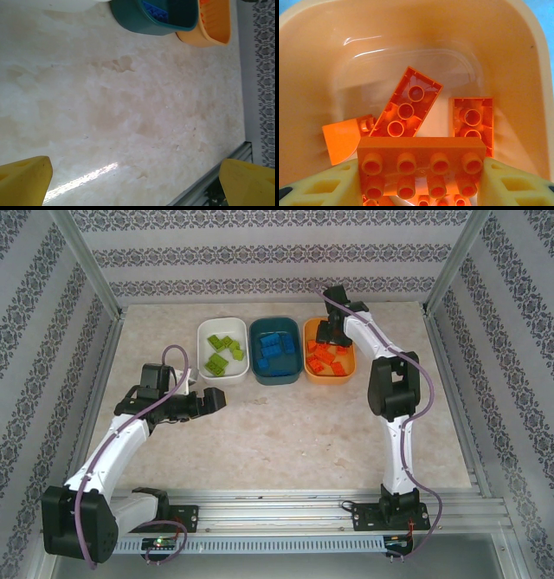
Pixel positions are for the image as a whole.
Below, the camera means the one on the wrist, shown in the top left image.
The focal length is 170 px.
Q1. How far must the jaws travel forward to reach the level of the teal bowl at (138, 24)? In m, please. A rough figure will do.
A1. 0.20

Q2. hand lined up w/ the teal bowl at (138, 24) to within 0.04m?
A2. no

